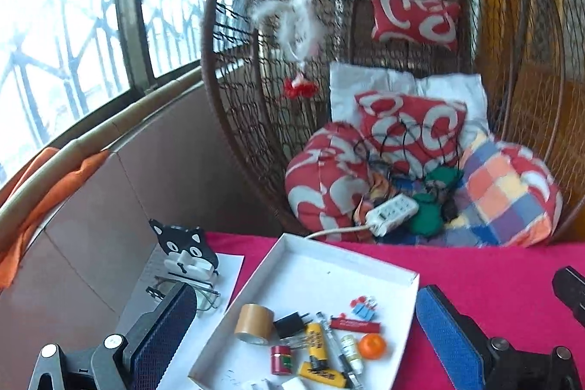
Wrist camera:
(1) If the tape roll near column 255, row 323 stays put, which way does the white plug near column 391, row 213 go to reach it, right or left?
Solution: left
(2) Is the measured width of the white plug below 0.14 m? Answer yes or no.
Solution: Yes
(3) If the robot picked up the white plug and set it down at the tape roll, would the object move farther from the camera or closer to the camera?
Solution: closer
(4) Using the white plug as the anchor, say whether the white tray near column 303, row 276 is right or left of it in the image.
Solution: left
(5) In the frame, which way do you look from the tape roll to find the white plug: down or up?
Solution: up
(6) Take the white tray near column 303, row 276 as the reference point: in the frame, is the white plug up or down from it?
Solution: up
